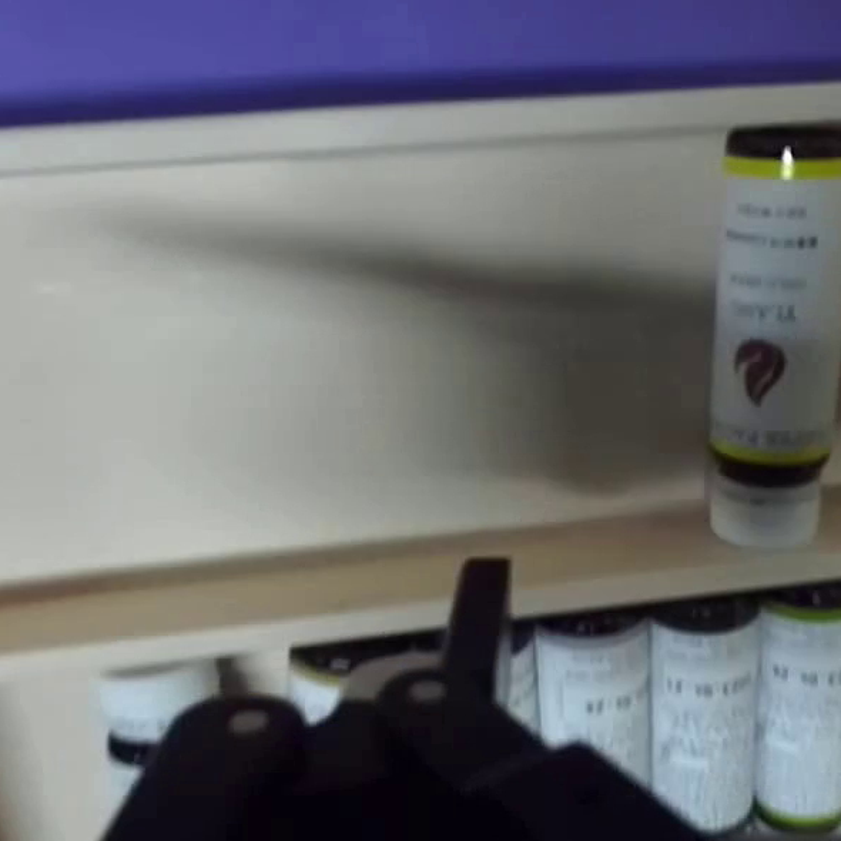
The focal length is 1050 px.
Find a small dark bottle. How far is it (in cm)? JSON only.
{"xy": [781, 302], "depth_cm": 18.9}
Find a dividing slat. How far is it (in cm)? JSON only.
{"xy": [225, 603], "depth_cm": 20.6}
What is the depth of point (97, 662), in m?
0.197
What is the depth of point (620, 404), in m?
0.212
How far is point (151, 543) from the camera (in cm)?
20.6
